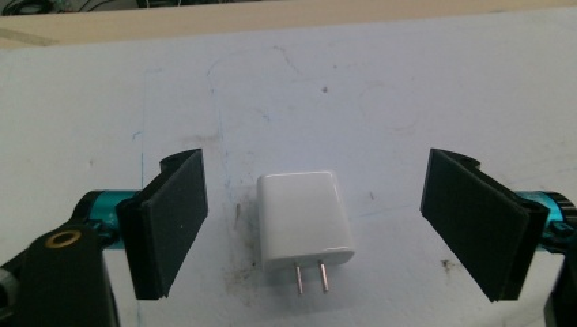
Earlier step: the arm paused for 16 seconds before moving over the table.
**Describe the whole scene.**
Two black gripper fingers with teal parts behind them reach in from the left and right sides. Between them, a white power adapter rests on a pale surface with smudges and faint blue lines. A light tan strip runs along the far edge of the surface.

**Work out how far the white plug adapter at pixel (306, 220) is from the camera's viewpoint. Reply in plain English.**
It's roughly 154mm from the lens.

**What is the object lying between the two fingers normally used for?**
Charging devices from a wall outlet

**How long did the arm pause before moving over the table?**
16 seconds

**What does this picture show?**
A white plug adapter with two metal prongs lies on a marked white surface between two black gripper fingers.

